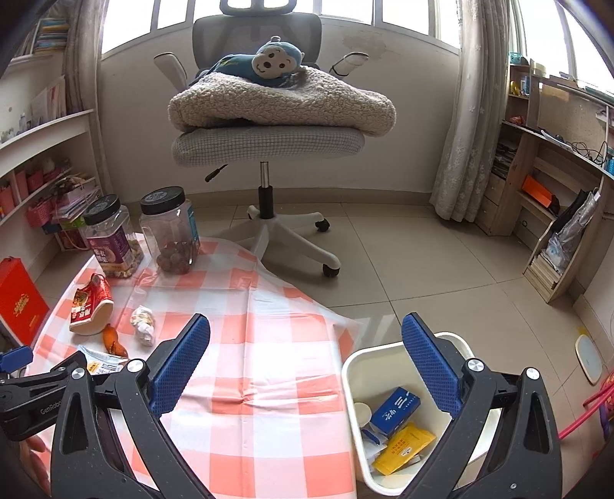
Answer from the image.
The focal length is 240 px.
<question>depth of the white bin near (353, 368)
A: 17 centimetres
B: 31 centimetres</question>
<answer>B</answer>
<question>How far does the camera sit from pixel (426, 79)?
A: 96 centimetres
B: 139 centimetres</question>
<answer>A</answer>
<question>Quick one: pixel (177, 384) or pixel (284, 51), which is farther out from the camera?
A: pixel (284, 51)
B: pixel (177, 384)</question>
<answer>A</answer>
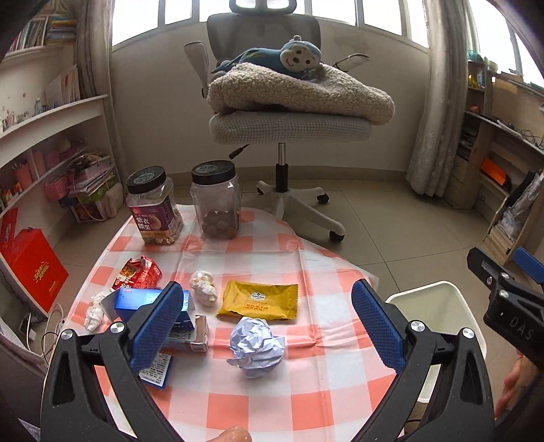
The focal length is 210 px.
<question>depth of the red wrapper near (139, 272)
A: 20 centimetres
B: 47 centimetres
C: 31 centimetres</question>
<answer>C</answer>
<question>How far does the camera sit from the small white wad near (203, 289)?
A: 10 centimetres
B: 59 centimetres
C: 32 centimetres
D: 18 centimetres</question>
<answer>C</answer>
<question>Quick one: the office chair near (282, 126) or the yellow packet near (260, 301), which is farther out from the camera?
A: the yellow packet
B: the office chair</question>
<answer>B</answer>
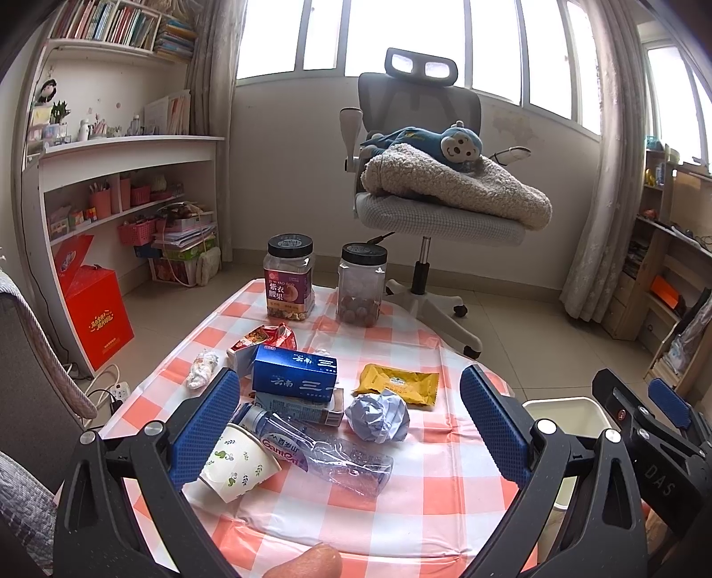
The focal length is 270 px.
<question>depth of the yellow wrapper near (398, 383)
A: 93 centimetres
B: 43 centimetres</question>
<answer>B</answer>
<question>How far does the camera sit from the paper cup near (236, 463)?
A: 11 centimetres
B: 23 centimetres
C: 48 centimetres
D: 98 centimetres</question>
<answer>B</answer>
<question>Quick one: the orange-checked table near (445, 494) or the grey office chair near (427, 214), which is farther out from the camera?
A: the grey office chair
B: the orange-checked table</question>
<answer>A</answer>
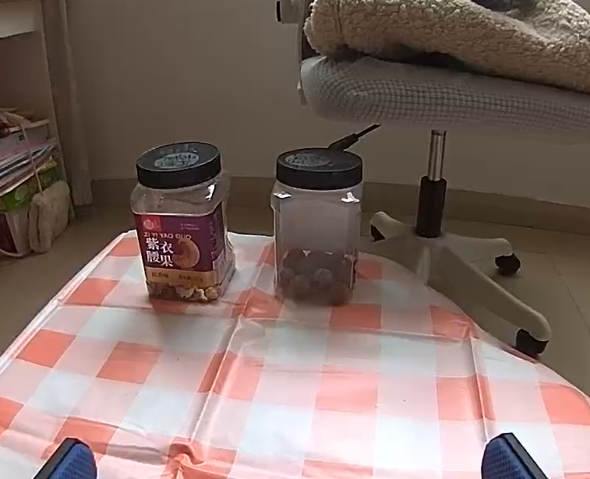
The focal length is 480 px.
<question>depth of pixel (475, 477)
A: 33 centimetres
B: 20 centimetres</question>
<answer>A</answer>
<question>How far does the camera sit from the checked tablecloth near (300, 418)?
A: 71 centimetres
B: 39 centimetres</question>
<answer>B</answer>
<question>Quick one: pixel (309, 123) or pixel (493, 82), which is farther out from the camera?
A: pixel (309, 123)
B: pixel (493, 82)</question>
<answer>A</answer>
